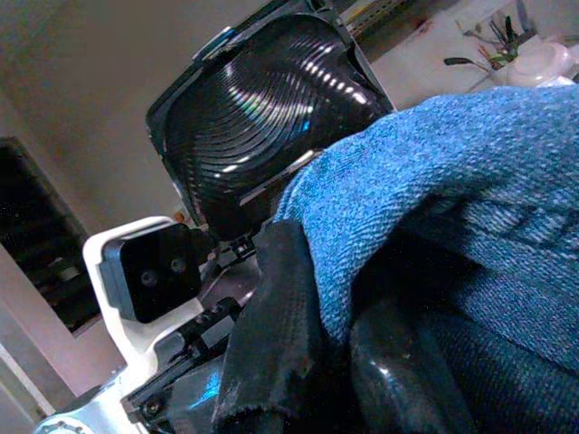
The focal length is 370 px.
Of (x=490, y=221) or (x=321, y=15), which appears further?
(x=321, y=15)

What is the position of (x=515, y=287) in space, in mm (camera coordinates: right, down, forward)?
(47, 16, 76)

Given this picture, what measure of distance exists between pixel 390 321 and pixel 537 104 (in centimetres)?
4.4

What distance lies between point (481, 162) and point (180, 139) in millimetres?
903

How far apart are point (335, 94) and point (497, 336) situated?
77.3 cm

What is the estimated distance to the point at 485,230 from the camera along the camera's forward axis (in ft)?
0.225

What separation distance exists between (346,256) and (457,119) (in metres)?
0.033

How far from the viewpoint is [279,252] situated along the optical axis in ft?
0.241

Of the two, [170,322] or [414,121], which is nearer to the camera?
[414,121]

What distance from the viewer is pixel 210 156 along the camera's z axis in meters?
0.850

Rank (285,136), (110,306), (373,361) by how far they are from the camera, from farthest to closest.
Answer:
(285,136) → (110,306) → (373,361)

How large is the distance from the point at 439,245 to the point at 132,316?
136 millimetres

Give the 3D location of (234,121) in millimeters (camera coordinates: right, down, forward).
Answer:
(-125, -207, 834)

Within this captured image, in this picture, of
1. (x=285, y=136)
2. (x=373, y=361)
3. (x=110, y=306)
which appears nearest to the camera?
(x=373, y=361)

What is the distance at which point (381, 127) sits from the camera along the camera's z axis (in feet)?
0.284

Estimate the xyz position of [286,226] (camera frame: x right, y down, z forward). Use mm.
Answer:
(-1, 3, 83)

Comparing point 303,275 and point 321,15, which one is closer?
point 303,275

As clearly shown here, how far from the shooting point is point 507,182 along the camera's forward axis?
6.0 cm

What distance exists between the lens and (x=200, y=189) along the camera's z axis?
0.864 meters

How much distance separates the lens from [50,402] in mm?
515

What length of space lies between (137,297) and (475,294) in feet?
0.448

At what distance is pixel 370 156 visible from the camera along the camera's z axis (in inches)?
3.10

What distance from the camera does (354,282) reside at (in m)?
0.066
